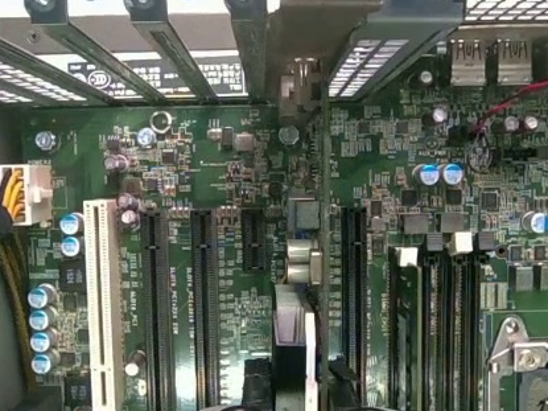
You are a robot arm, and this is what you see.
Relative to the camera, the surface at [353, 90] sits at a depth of 7.5 inches.
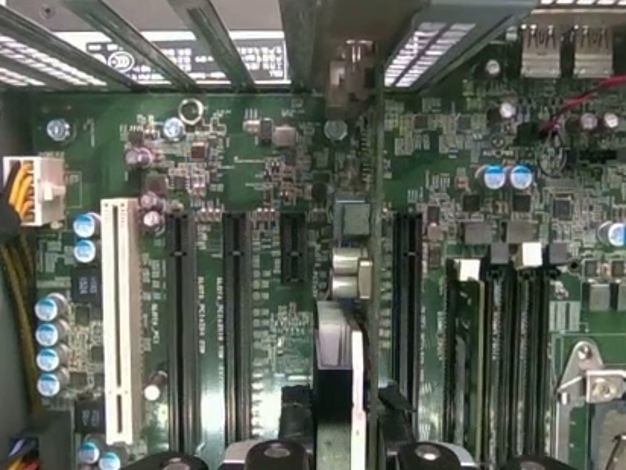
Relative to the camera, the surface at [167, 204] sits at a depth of 8.5 inches.
